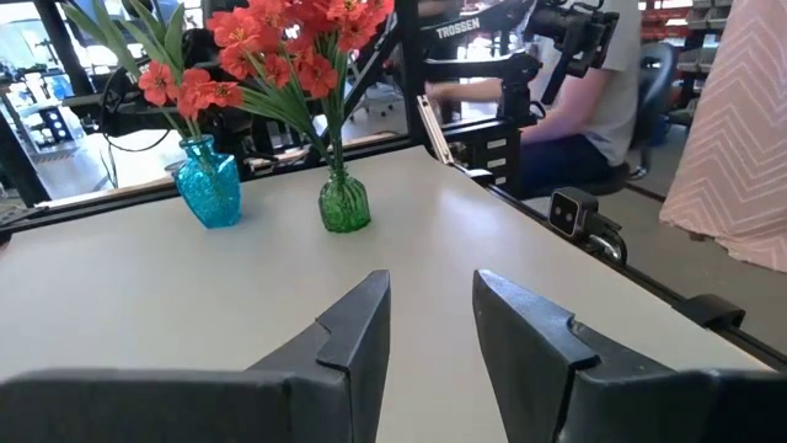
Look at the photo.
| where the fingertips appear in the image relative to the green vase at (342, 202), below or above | below |
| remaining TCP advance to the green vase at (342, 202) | 396 mm |
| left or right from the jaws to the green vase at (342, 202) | left |
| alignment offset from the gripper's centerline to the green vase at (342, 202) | left: 81 mm; down: 92 mm |
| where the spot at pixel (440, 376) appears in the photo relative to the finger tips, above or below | below |
